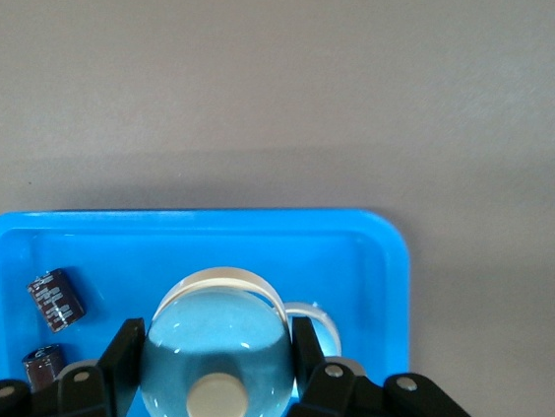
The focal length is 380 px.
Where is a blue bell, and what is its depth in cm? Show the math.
Position in the image: (218, 350)
Edges: (143, 344), (293, 355)
Apparent size = sqrt((293 - 143)**2 + (355 - 344)**2) = 150 px
True size ~ 5.3 cm
Depth = focal length * true size / apparent size = 380 * 5.3 / 150 = 13.4 cm
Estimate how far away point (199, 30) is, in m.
0.286
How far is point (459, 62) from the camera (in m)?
0.252
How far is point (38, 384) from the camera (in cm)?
31.9
